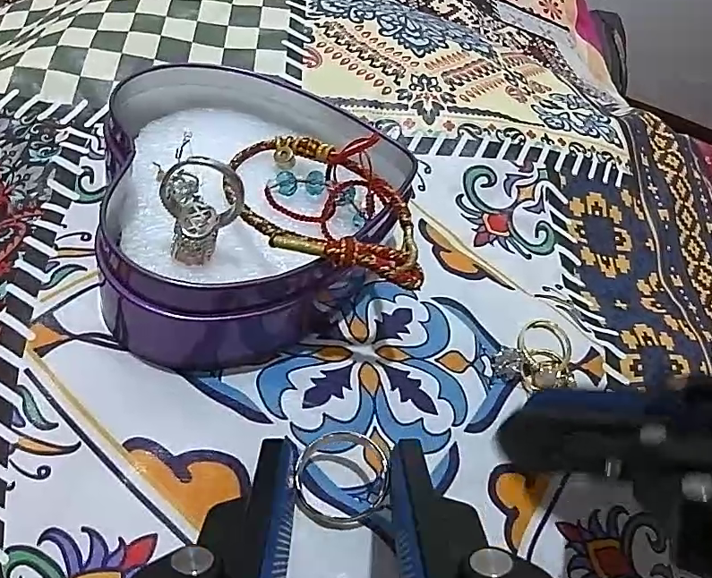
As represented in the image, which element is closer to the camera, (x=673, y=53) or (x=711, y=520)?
(x=711, y=520)

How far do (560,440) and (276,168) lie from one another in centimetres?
11.7

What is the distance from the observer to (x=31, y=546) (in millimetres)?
99

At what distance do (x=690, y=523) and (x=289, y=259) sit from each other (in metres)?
0.111

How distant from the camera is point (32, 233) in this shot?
0.155 m

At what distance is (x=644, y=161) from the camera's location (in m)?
0.273

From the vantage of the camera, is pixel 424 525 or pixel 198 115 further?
pixel 198 115

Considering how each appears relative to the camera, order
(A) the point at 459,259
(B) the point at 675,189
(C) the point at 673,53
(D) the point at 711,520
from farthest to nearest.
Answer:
1. (C) the point at 673,53
2. (B) the point at 675,189
3. (A) the point at 459,259
4. (D) the point at 711,520

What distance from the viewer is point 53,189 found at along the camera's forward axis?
0.562 feet

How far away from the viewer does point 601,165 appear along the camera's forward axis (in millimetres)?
249

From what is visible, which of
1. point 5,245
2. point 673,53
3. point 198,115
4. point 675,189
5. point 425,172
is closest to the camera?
point 5,245

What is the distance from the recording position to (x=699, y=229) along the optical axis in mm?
271

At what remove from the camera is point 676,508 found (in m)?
0.088

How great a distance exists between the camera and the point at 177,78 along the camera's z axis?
0.576 ft

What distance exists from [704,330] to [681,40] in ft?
6.186

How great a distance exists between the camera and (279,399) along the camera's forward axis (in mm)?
139

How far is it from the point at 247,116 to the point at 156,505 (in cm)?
13.2

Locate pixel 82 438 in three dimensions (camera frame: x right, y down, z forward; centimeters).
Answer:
(-6.6, 3.5, 11.7)

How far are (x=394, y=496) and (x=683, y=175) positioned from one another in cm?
27.4

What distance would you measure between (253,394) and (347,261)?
0.042 meters

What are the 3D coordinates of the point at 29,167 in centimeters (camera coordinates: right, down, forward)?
(-11.7, -4.5, 17.0)

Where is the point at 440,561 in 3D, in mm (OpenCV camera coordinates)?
(14, 43, 79)

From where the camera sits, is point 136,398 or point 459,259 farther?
point 459,259
